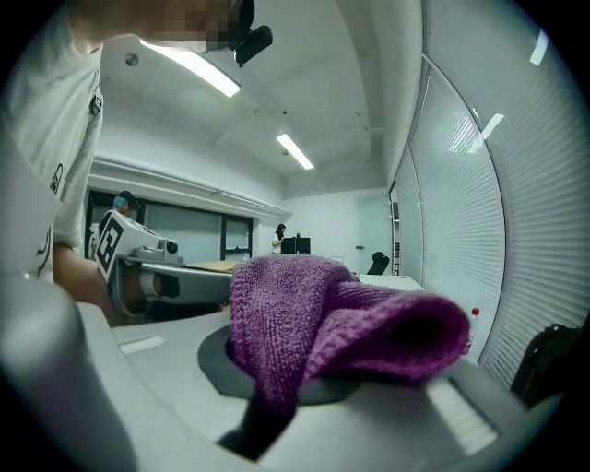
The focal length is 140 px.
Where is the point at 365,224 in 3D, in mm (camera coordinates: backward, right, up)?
(-3245, 1834, 169)

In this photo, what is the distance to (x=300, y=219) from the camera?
4162 millimetres

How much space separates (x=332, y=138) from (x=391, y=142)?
3.914ft

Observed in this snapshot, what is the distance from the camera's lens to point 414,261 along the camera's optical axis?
1.46 m

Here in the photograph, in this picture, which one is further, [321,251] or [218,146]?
[321,251]

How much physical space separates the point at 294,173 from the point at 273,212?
1.45 m

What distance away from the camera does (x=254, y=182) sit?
11.262ft

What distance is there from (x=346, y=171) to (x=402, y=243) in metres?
2.42

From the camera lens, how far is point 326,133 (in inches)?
100.47

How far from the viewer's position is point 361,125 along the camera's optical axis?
217.2cm

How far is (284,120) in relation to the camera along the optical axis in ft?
7.18

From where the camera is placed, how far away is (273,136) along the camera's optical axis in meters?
2.60

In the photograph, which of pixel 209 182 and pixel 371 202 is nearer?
pixel 209 182

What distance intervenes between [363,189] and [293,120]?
7.690 ft

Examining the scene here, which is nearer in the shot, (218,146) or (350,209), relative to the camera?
(218,146)

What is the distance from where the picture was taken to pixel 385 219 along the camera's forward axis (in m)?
3.01

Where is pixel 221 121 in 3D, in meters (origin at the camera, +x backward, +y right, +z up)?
(-2.059, -1.332, 2.084)
